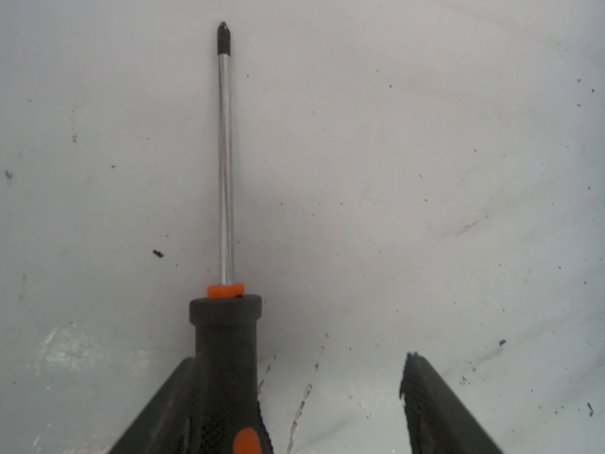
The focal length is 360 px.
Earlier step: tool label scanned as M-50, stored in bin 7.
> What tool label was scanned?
M-50
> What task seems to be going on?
Picking up a screwdriver
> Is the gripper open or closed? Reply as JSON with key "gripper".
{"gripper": "open"}
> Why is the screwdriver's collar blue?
The collar isn't blue; it's orange.
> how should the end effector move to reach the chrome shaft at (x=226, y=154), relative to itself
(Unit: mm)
left by 30, up by 31 and forward by 72
